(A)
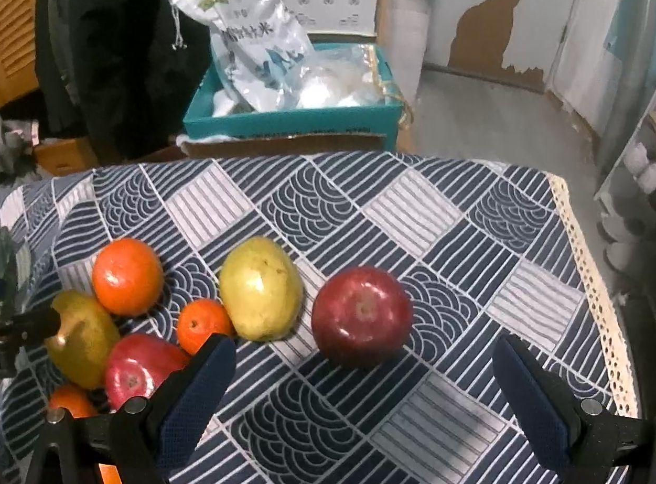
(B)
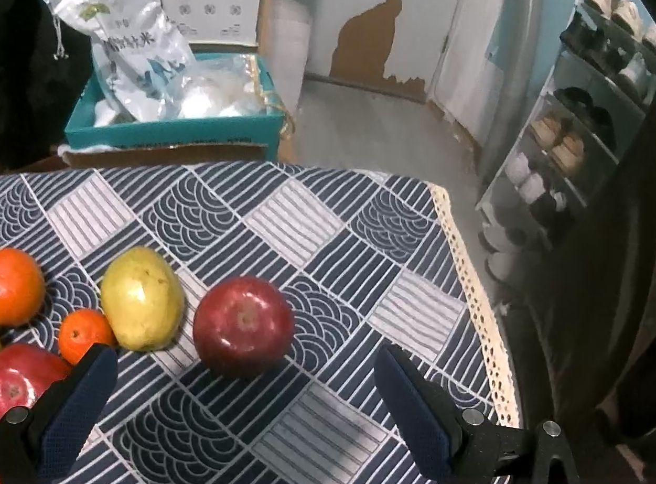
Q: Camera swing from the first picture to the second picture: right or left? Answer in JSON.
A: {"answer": "right"}
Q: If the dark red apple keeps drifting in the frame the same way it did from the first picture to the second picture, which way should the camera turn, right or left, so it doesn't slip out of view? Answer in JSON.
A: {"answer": "left"}
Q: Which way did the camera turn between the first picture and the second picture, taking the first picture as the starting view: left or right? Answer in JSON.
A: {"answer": "right"}
